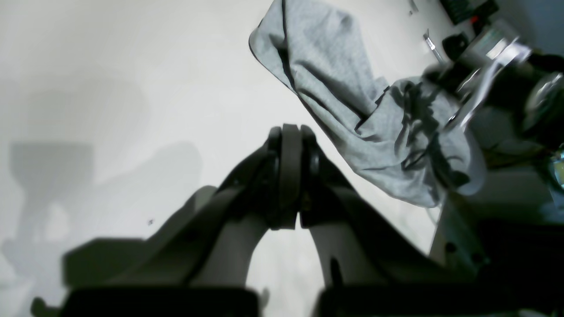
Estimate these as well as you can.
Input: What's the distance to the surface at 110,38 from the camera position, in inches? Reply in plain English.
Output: Seen from the camera, the surface at 110,38 lies at a depth of 7.8in.
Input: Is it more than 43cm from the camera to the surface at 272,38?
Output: no
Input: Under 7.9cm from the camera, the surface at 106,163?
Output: no
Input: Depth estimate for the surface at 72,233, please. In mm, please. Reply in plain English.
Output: The z-distance from the camera to the surface at 72,233 is 155mm.
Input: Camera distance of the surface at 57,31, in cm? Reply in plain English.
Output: Along the camera's viewing axis, the surface at 57,31 is 17.8cm out.
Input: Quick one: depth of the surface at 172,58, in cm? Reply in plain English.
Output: From the viewpoint of this photo, the surface at 172,58 is 22.5cm away.
